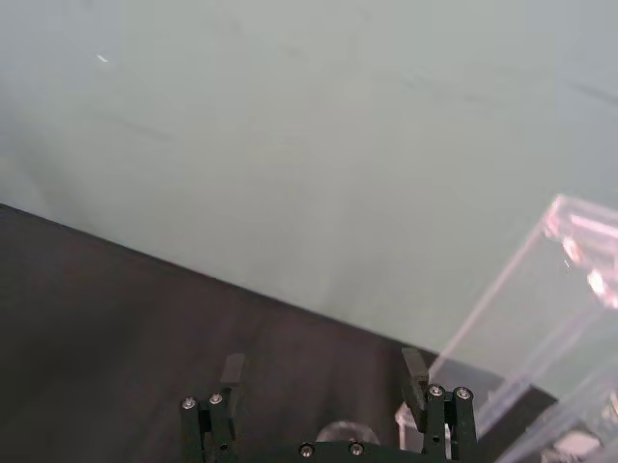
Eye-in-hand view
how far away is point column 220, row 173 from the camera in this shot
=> The range from the camera to point column 220, row 173 is 58.9 cm.
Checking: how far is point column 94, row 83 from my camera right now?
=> The estimated depth of point column 94, row 83 from the camera is 52.9 cm.
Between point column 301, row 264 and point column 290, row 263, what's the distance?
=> Point column 290, row 263 lies at a distance from point column 301, row 264 of about 2.1 cm.
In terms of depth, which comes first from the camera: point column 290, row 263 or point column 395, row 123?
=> Of point column 290, row 263 and point column 395, row 123, nearest the camera position is point column 395, row 123.
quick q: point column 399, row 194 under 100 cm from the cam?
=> Yes
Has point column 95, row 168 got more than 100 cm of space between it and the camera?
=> No
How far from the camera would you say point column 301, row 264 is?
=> Point column 301, row 264 sits 68.7 cm from the camera.
